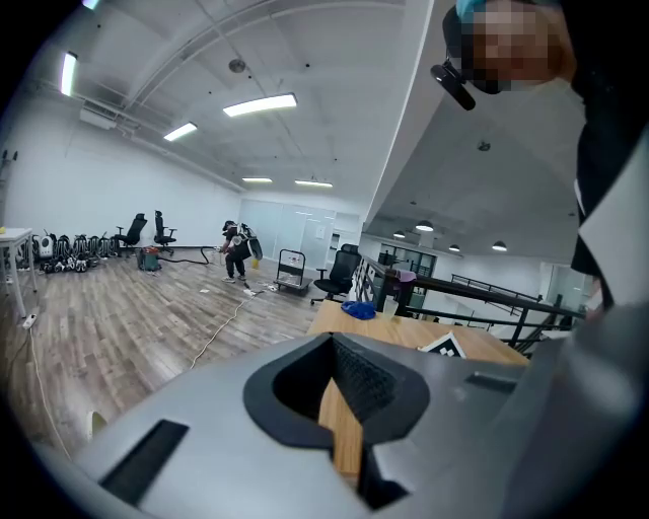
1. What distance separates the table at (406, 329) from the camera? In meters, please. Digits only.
0.70
